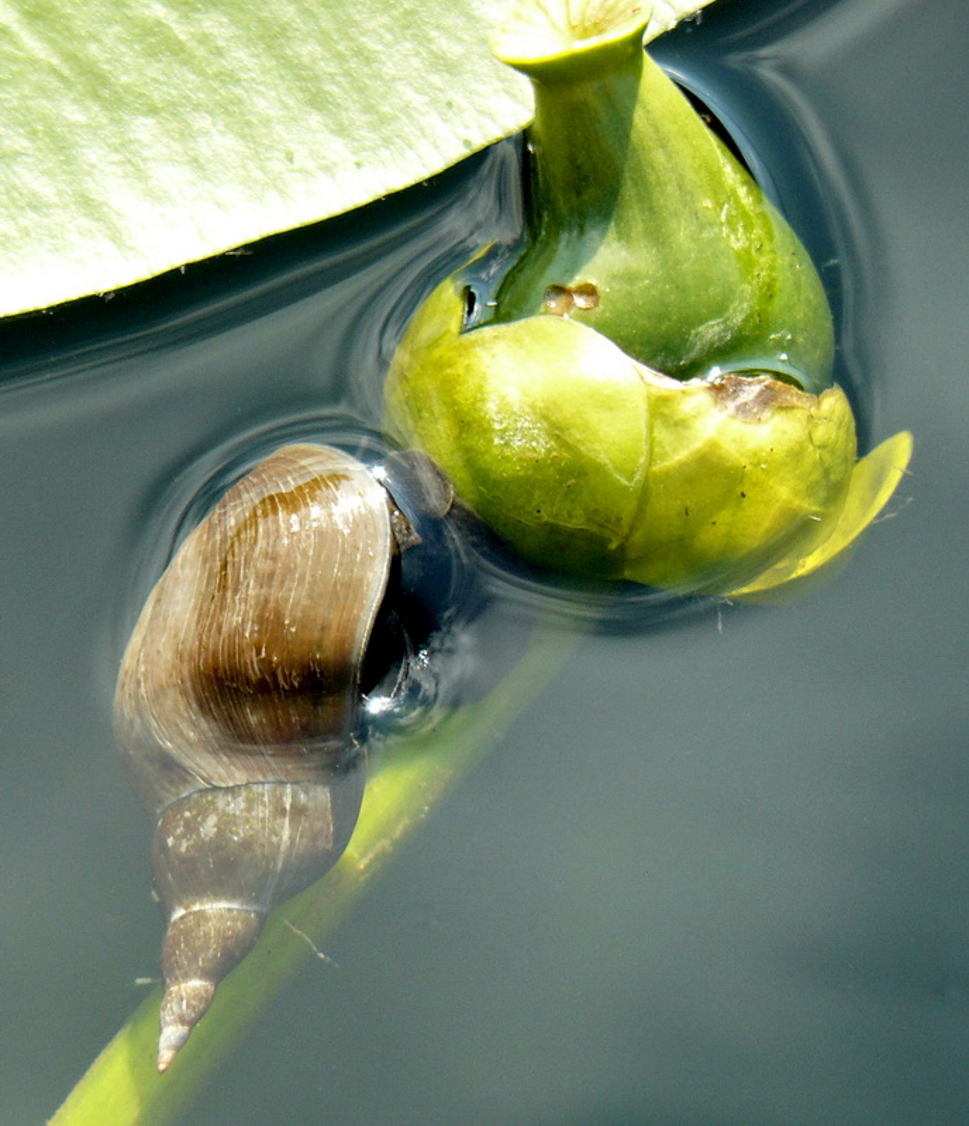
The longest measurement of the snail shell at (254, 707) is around 5 cm.
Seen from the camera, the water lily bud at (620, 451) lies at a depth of 11 cm.
